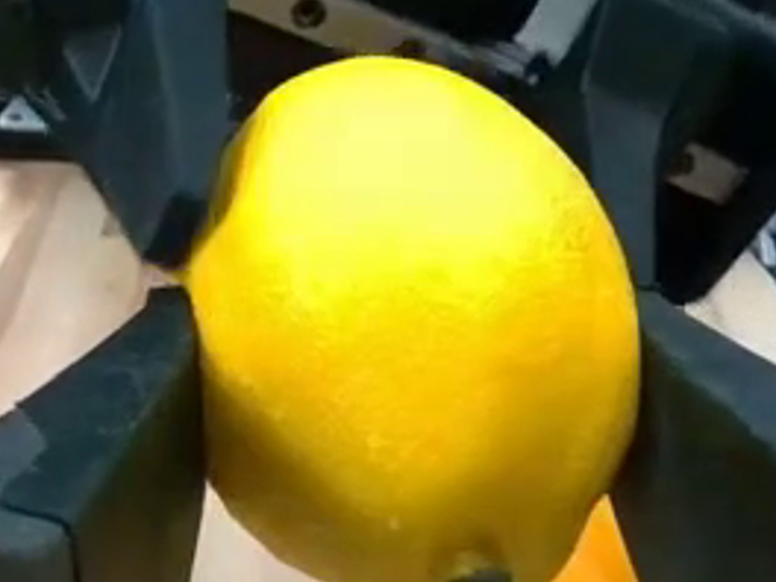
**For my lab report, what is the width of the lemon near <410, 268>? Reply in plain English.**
A gripper closing on the lemon near <410, 268> needs an opening of about 1.8in.

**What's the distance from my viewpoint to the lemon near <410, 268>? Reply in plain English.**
Seen from the camera, the lemon near <410, 268> lies at a depth of 3.3in.

